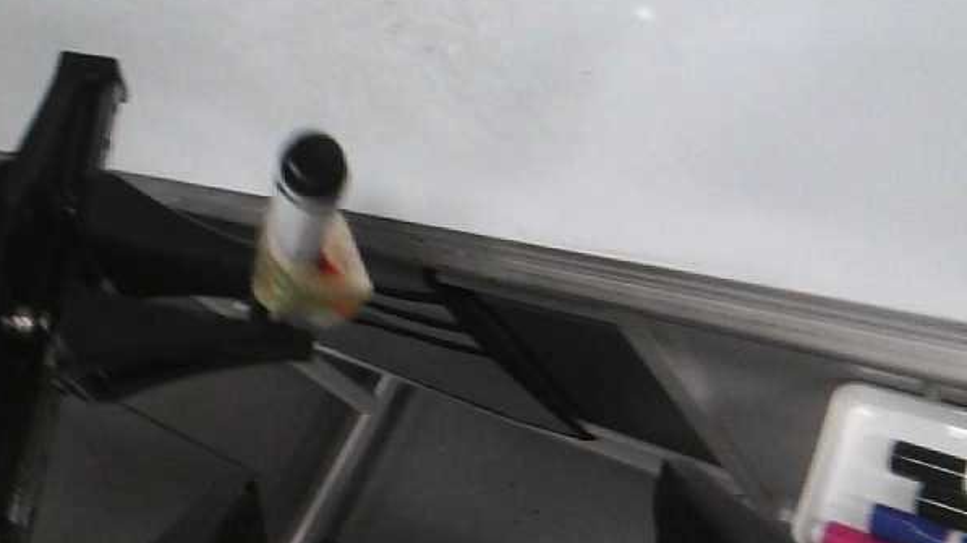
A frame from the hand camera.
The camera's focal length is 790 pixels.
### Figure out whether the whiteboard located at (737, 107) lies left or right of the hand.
right

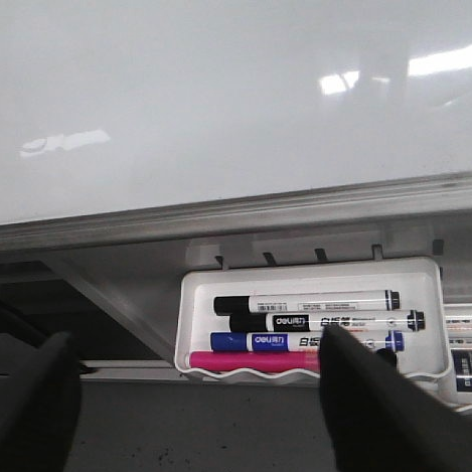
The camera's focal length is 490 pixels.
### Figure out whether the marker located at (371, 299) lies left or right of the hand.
right

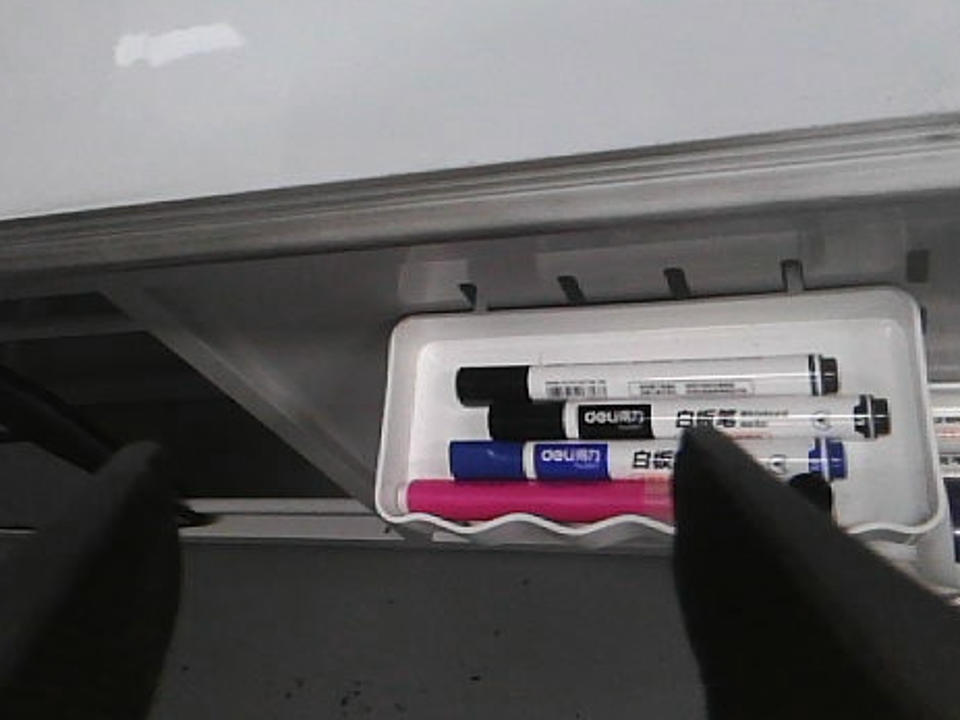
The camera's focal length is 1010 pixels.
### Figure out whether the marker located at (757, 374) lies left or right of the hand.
right

